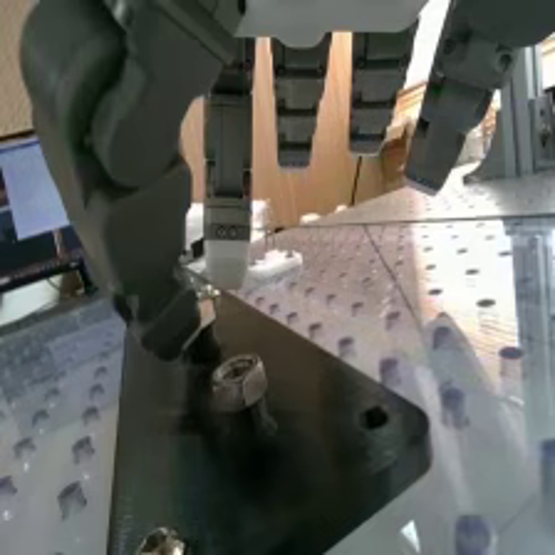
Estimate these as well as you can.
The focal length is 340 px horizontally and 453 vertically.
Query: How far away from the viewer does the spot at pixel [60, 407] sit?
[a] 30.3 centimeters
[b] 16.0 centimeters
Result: b
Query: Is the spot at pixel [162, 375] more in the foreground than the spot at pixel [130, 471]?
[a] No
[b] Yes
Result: a
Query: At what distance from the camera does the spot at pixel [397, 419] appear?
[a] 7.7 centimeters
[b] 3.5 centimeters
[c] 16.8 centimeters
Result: a
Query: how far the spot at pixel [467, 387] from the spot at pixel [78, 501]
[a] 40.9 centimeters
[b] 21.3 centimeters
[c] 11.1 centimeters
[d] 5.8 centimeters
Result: c
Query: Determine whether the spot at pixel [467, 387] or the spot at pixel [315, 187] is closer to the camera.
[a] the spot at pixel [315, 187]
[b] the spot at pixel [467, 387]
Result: b
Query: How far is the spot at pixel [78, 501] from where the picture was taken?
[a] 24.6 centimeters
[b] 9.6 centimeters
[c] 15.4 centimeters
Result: b
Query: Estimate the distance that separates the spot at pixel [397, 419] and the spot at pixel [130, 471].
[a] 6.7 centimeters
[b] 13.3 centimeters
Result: a
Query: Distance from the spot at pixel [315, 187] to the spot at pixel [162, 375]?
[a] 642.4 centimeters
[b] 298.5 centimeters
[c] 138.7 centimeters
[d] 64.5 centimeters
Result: b
